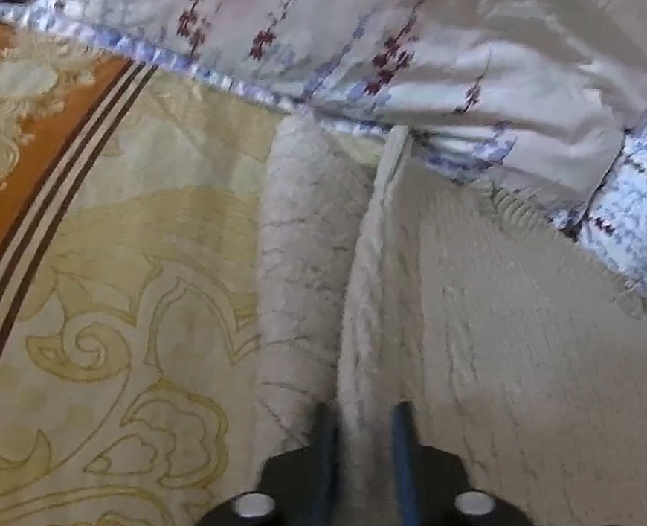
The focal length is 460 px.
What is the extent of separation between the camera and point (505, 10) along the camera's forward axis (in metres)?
0.216

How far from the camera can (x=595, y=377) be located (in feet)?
0.755

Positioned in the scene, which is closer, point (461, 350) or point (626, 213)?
point (461, 350)

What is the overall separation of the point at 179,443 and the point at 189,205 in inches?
3.78

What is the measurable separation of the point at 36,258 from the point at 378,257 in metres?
0.124

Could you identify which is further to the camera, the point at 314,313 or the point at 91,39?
the point at 91,39

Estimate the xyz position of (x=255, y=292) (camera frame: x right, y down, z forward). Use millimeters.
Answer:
(-25, 11, 169)

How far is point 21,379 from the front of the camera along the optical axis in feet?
0.351

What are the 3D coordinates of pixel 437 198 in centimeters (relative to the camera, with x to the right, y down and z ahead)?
(6.3, -3.7, 24.9)

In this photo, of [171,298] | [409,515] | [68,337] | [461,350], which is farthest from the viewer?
[461,350]

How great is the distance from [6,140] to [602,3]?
13.02 inches

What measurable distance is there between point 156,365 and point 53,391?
0.111ft

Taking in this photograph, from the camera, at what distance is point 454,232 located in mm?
236

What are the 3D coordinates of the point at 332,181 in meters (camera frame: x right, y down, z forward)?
(0.004, -0.035, 0.193)

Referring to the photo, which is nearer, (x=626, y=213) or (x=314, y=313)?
(x=314, y=313)

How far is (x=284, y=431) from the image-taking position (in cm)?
12.4

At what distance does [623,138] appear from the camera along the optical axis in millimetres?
327

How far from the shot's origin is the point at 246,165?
0.700 feet

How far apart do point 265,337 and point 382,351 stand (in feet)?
0.129

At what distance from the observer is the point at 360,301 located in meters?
0.158

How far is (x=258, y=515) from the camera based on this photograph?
0.234ft

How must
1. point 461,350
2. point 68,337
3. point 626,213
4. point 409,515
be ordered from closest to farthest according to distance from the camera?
point 409,515, point 68,337, point 461,350, point 626,213

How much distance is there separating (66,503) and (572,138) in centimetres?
33.8
